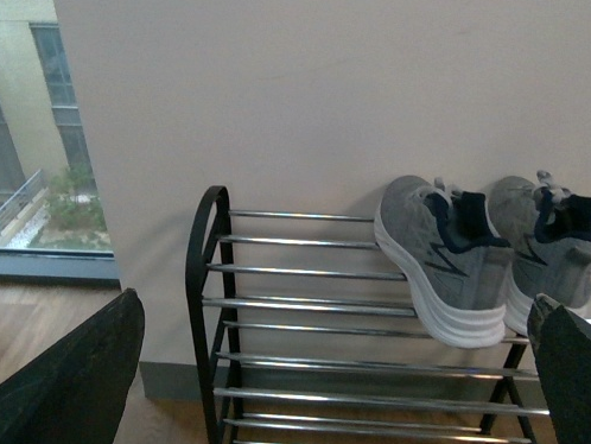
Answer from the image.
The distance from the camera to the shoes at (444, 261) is 17.8 in.
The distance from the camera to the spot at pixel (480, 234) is 17.7 in.
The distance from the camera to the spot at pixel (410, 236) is 19.2 in.
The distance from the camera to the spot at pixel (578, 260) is 17.1 in.
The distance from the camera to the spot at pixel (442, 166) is 24.2 in.
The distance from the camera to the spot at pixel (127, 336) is 3.6 in.
